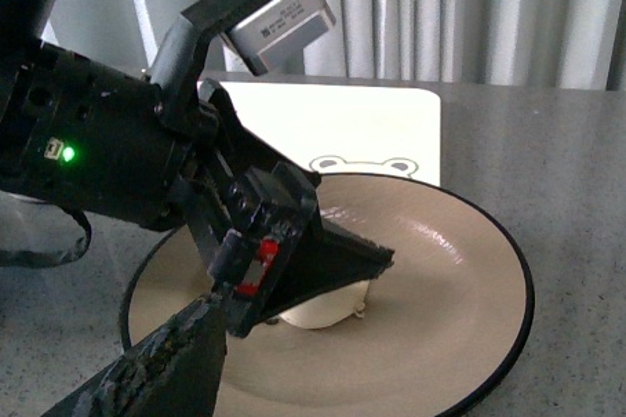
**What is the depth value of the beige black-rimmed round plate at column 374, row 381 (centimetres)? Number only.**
28.2

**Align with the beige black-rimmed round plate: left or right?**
left

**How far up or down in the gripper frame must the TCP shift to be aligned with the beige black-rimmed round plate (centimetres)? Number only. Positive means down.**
15.7

